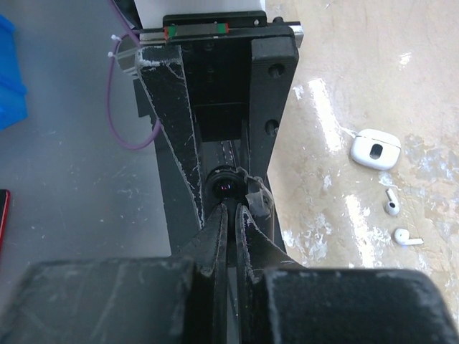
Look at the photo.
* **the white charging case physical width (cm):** 5.3
